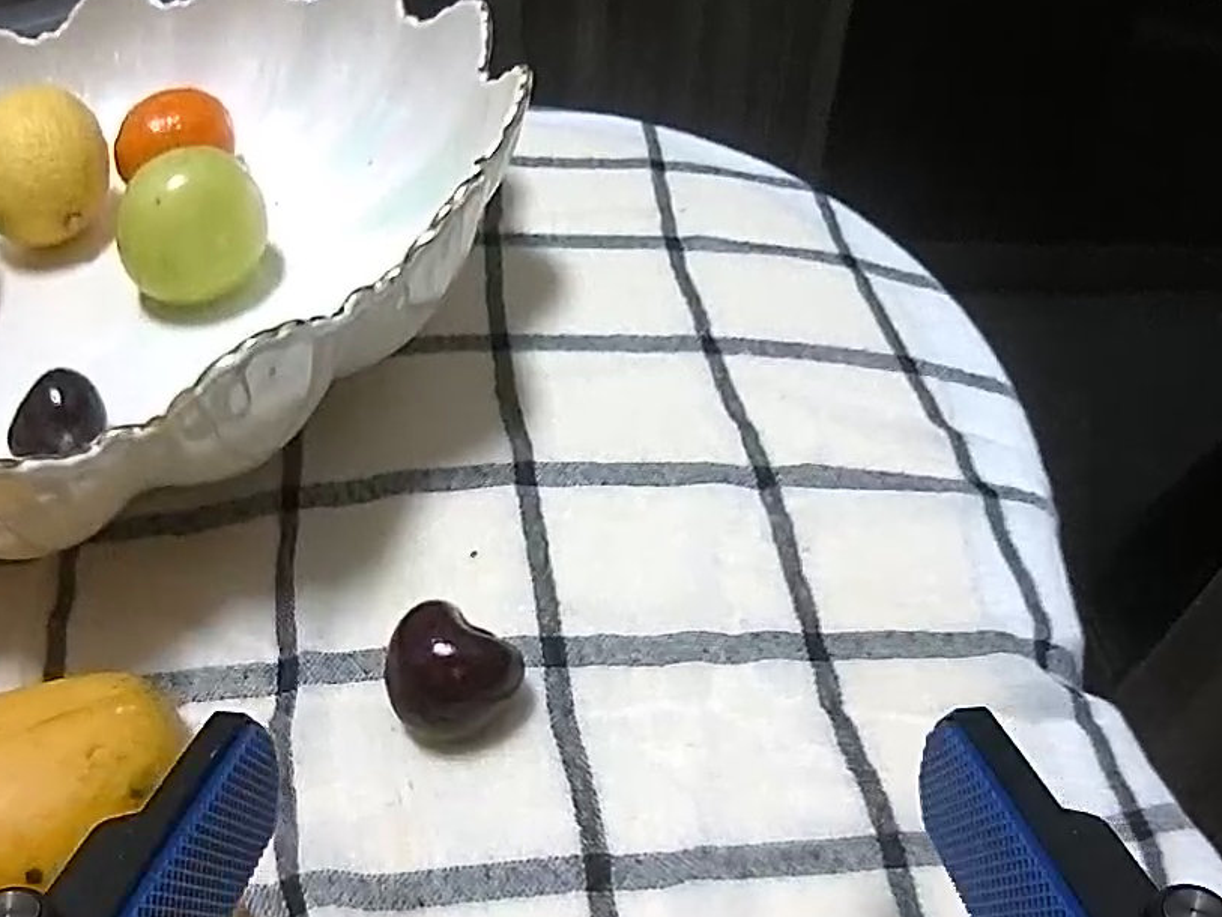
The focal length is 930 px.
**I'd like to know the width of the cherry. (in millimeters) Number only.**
25

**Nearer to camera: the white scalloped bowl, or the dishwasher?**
white scalloped bowl

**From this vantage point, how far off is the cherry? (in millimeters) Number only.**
179

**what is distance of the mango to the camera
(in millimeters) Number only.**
141

